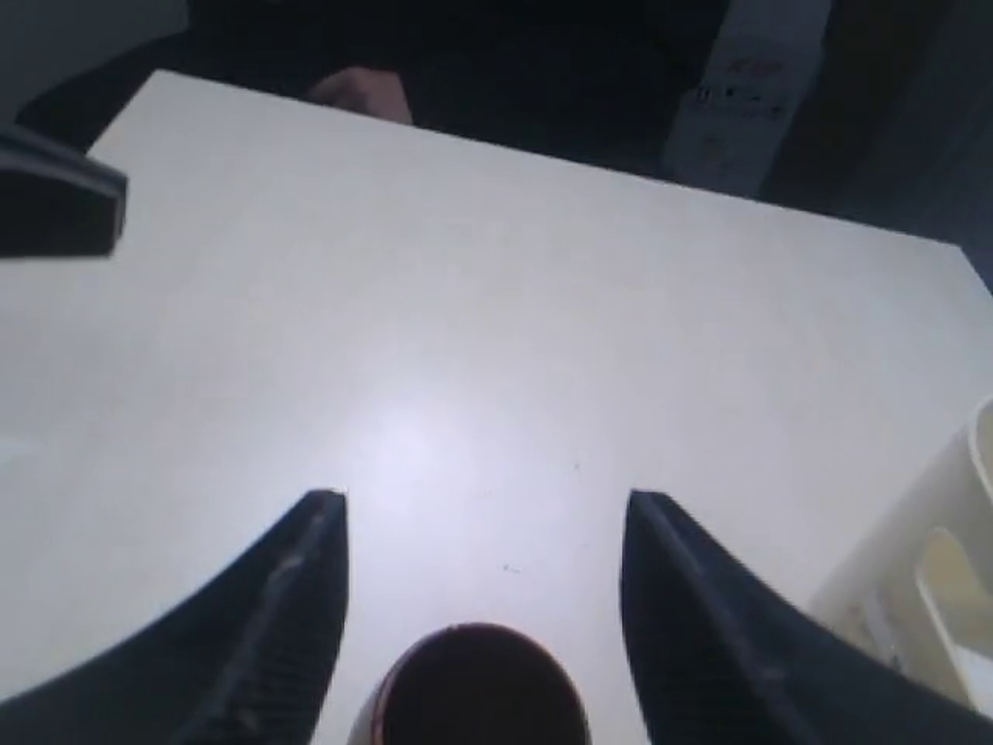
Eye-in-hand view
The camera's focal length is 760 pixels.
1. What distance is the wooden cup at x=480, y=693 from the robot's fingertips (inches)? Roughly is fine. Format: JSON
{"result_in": 7}
